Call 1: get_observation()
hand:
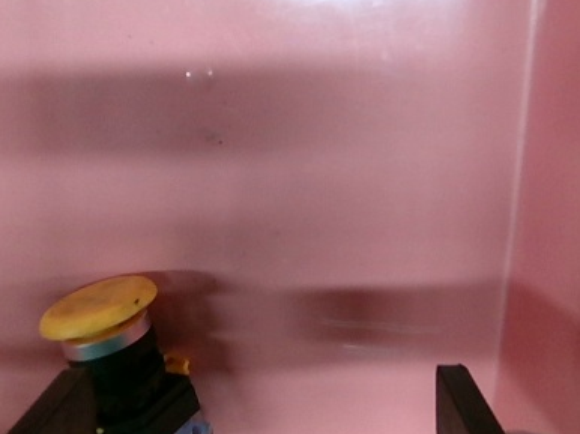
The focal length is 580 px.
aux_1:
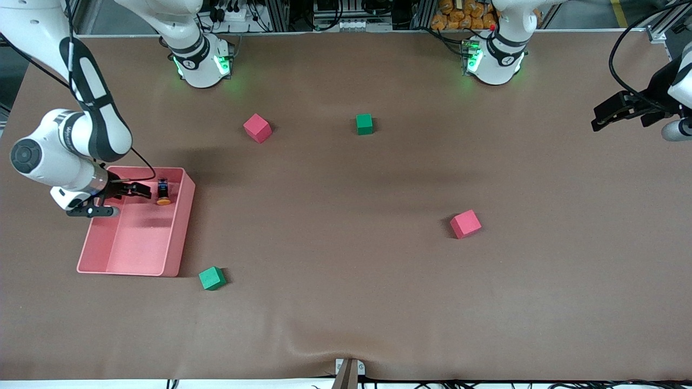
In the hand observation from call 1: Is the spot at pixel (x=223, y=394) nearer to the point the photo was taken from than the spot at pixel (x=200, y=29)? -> nope
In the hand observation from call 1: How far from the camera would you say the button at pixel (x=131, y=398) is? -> 19.7 centimetres
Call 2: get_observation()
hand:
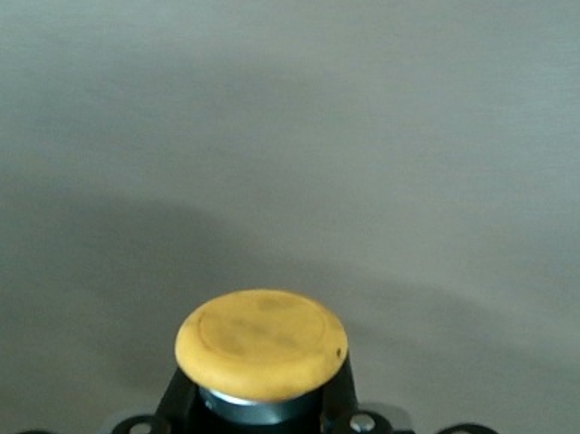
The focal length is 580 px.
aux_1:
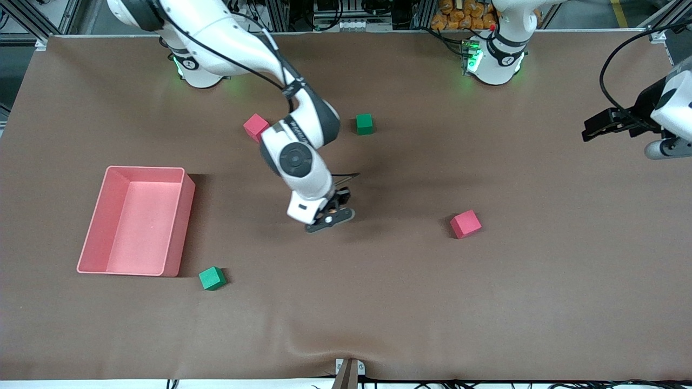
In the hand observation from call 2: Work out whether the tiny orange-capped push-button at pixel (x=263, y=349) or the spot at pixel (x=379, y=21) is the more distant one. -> the spot at pixel (x=379, y=21)
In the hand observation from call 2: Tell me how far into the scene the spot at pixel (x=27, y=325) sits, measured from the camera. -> 26.6 centimetres
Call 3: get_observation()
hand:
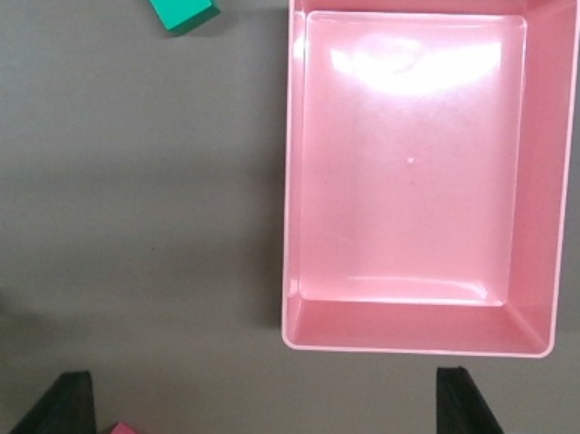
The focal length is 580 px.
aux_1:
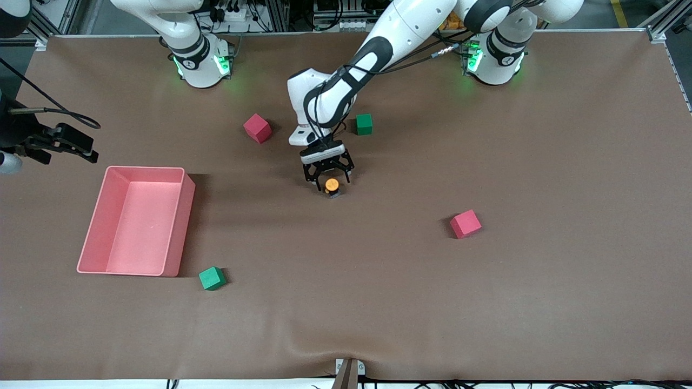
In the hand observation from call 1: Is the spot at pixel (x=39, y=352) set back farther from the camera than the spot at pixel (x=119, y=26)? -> yep
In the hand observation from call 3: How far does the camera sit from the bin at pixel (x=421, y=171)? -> 58.9 centimetres
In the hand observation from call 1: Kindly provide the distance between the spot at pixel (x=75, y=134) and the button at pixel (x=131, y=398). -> 9.1 centimetres
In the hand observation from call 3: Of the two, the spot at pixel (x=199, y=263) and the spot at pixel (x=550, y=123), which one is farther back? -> the spot at pixel (x=199, y=263)
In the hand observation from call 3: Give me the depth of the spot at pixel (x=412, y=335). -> 54.8 centimetres
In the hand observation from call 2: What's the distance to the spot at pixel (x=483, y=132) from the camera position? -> 21.9 centimetres
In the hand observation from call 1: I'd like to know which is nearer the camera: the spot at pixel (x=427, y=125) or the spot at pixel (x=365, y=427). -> the spot at pixel (x=427, y=125)
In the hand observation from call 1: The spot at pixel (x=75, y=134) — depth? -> 20.1 centimetres
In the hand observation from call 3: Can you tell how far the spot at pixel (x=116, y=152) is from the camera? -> 60.7 centimetres
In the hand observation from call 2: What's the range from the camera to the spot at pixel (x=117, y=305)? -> 25.6 centimetres
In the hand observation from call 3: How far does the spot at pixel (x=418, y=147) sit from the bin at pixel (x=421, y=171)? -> 2.5 centimetres
